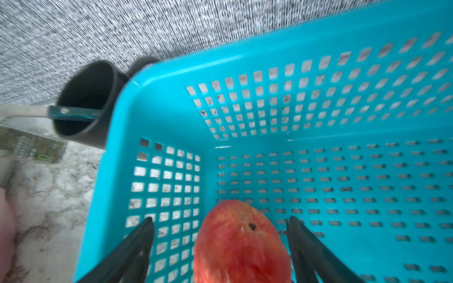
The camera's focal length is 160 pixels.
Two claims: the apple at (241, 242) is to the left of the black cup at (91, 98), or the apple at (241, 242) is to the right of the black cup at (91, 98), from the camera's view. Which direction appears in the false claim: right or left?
left

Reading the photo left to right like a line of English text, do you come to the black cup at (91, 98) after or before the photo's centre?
before

